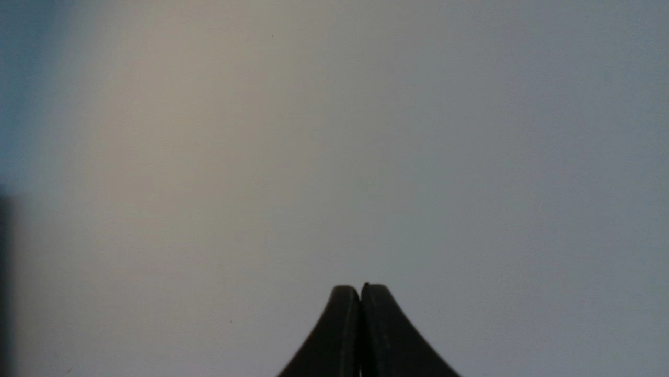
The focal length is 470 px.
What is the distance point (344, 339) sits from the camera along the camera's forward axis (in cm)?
8.7

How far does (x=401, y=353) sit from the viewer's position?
0.266ft

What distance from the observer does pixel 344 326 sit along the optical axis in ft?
0.301

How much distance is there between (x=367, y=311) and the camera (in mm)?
99
